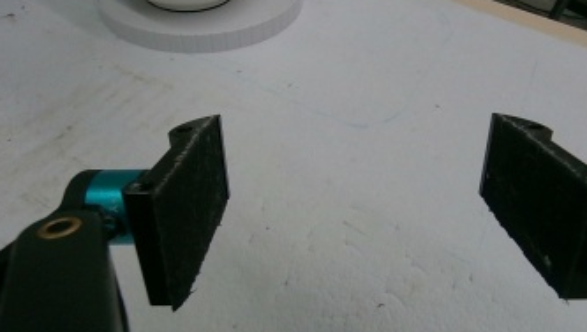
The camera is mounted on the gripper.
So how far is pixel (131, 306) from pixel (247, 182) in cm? 7.9 cm
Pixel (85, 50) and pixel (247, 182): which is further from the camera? pixel (85, 50)
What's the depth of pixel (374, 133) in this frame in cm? 23.4 cm
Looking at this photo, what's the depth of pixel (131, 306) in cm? 16.8 cm
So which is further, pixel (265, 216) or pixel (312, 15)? pixel (312, 15)
